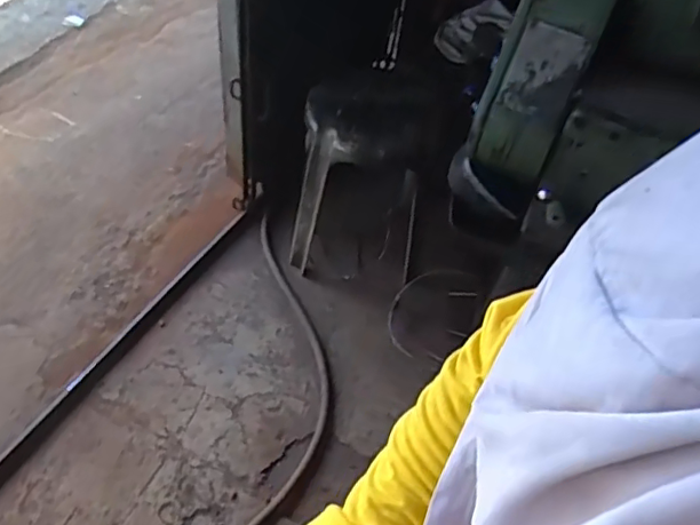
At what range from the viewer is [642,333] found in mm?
208

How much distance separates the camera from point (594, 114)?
3.329 ft

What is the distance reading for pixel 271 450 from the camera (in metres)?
1.406

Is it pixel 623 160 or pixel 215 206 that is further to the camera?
pixel 215 206

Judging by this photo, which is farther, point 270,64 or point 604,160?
point 270,64

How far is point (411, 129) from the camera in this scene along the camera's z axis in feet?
5.440

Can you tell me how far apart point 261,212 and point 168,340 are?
45.6cm

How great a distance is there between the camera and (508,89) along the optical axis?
1.040 meters

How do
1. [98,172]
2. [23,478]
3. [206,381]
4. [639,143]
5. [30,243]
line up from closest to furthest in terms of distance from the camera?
[639,143] → [23,478] → [206,381] → [30,243] → [98,172]

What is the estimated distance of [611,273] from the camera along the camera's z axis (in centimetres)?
23.8

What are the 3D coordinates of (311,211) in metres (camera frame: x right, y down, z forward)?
(-0.095, -0.128, 1.623)

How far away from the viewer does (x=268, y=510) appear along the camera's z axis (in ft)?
4.479

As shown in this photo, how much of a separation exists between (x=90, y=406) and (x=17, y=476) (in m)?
0.195

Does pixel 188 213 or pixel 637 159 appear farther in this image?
pixel 188 213

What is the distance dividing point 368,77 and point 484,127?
0.531 m

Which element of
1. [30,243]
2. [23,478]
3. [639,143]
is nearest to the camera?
[639,143]

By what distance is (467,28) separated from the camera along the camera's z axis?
160.1 centimetres

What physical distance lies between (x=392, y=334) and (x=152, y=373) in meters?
0.570

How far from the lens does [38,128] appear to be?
7.230 ft

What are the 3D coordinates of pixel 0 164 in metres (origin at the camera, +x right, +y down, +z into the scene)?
(-1.142, -0.322, 2.116)

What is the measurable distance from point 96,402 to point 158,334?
0.673 feet

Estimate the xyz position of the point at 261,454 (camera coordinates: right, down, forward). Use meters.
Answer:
(-0.190, 0.409, 1.409)

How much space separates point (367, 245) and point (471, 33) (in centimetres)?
57.6
